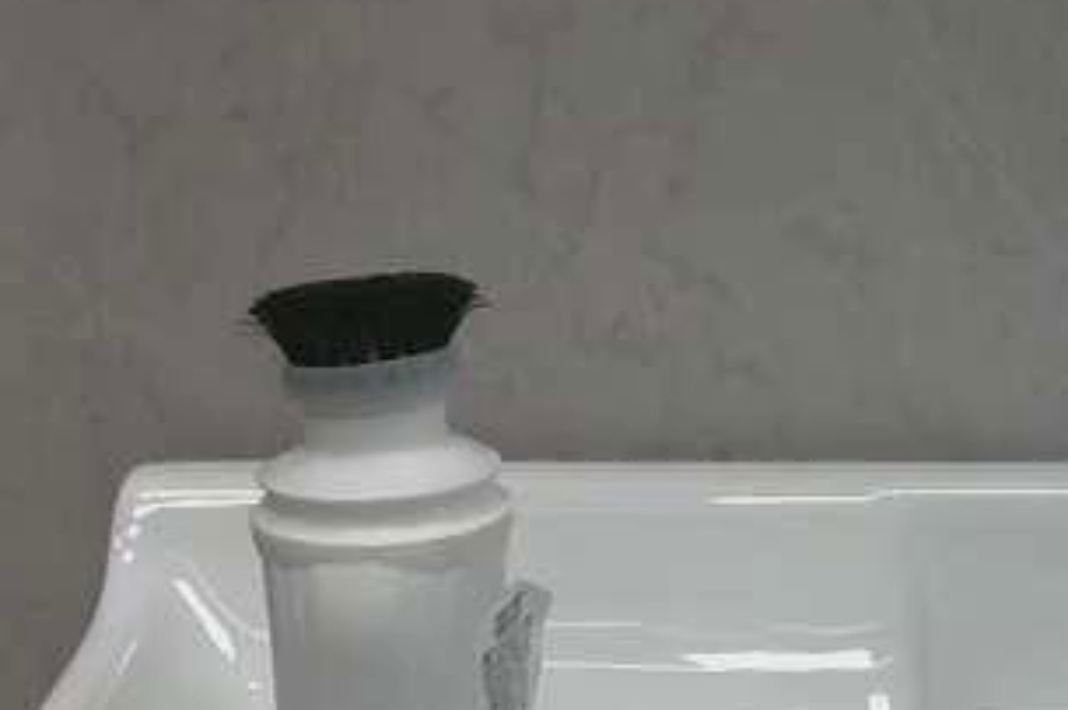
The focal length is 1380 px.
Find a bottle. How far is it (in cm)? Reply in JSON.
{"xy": [386, 666], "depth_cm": 19.6}
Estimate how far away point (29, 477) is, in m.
0.424
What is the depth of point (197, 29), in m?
0.381
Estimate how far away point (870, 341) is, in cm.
38.7
